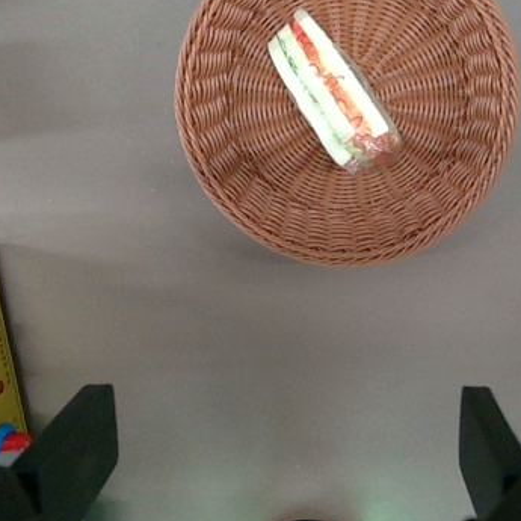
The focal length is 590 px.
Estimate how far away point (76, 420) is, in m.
0.127
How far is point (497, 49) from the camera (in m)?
0.478
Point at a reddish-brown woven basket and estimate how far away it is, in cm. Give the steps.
Position in the image: (414, 17)
Opposite edges: (177, 92), (518, 92)
Size in the image = 518 - 177 = 341 px
True size ≈ 28.8 cm
Distance = focal length · true size / size in the image = 590 · 28.8 / 341 = 49.8 cm
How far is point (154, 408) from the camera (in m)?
0.651
